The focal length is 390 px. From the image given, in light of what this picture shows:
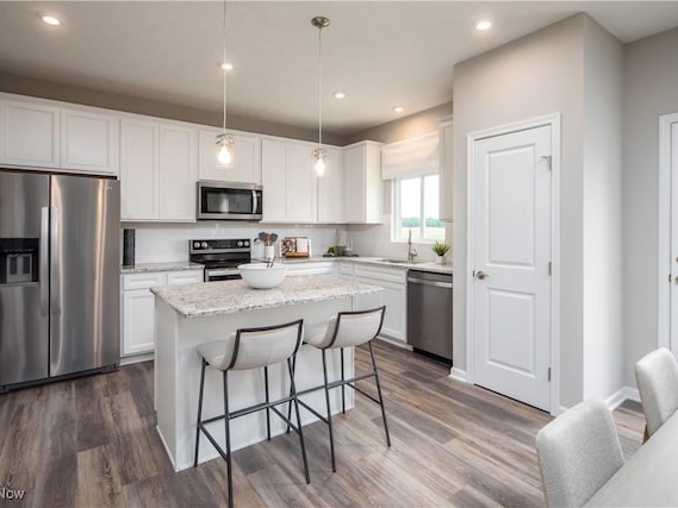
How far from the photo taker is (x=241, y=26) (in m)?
2.75

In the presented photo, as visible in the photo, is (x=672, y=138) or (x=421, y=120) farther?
(x=421, y=120)

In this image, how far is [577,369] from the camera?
2.62 metres

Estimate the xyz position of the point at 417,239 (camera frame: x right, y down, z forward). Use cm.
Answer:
(98, -18, 483)

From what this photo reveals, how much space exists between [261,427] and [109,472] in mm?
827

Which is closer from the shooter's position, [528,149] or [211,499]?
[211,499]

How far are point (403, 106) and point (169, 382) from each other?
147 inches

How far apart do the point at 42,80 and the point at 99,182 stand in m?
1.29

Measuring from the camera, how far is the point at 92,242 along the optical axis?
132 inches

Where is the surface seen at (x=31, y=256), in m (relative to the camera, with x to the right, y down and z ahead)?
(-2.48, 0.02, 3.16)

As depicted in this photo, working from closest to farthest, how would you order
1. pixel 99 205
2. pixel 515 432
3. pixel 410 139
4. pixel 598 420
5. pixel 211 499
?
pixel 598 420 → pixel 211 499 → pixel 515 432 → pixel 99 205 → pixel 410 139

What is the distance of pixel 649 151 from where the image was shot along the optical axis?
2.88 meters

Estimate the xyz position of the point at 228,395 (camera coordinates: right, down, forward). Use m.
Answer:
(-0.60, 0.77, 2.13)

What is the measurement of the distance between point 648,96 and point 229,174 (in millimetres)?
3910

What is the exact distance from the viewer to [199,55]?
10.4ft

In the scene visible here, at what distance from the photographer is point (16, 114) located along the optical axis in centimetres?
334

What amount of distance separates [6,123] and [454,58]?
3.79 m

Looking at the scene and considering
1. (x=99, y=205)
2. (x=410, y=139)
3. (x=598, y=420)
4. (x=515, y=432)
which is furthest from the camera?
(x=410, y=139)

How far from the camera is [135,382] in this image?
3330 millimetres

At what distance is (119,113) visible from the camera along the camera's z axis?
3.82 m

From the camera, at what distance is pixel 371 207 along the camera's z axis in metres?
5.12

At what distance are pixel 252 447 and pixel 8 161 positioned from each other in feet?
10.3

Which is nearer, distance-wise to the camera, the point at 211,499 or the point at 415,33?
the point at 211,499
